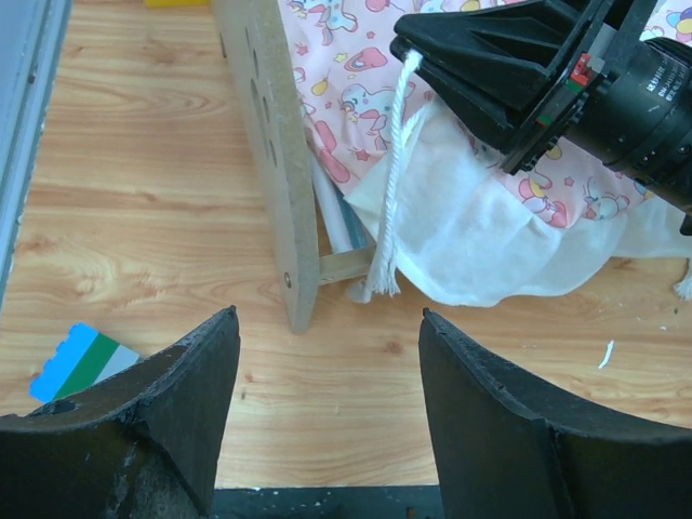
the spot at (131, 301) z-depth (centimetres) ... 41.1
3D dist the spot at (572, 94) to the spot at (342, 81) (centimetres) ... 17.9
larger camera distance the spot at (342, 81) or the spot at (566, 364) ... spot at (566, 364)
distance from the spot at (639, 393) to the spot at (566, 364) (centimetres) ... 7.4
